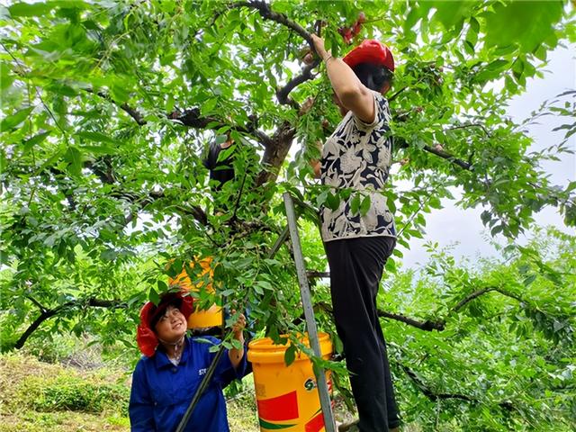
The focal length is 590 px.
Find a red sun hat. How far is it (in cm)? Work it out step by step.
Position in the image: (153, 315)
Edges: (138, 346), (182, 292)
Apparent span = √((182 - 138)² + (346 - 292)²) = 70 px
Physical span ≈ 32.6 cm
Distance from the camera = focal length × physical span / apparent span = 590 × 32.6 / 70 = 274.8 cm
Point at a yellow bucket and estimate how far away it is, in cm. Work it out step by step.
Position in the image: (199, 313)
Edges: (191, 264), (208, 327)
Apparent span = √((208 - 191)² + (327 - 264)²) = 65 px
Physical span ≈ 31.8 cm
Distance from the camera = focal length × physical span / apparent span = 590 × 31.8 / 65 = 288.6 cm
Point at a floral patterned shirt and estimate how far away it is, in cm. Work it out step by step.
Position in the image: (358, 176)
Edges: (351, 238), (373, 92)
Apparent span = √((373 - 351)² + (238 - 92)²) = 148 px
Physical span ≈ 57.9 cm
Distance from the camera = focal length × physical span / apparent span = 590 × 57.9 / 148 = 230.8 cm
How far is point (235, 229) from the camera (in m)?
2.429
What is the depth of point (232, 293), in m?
2.029
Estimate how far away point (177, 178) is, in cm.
247.4
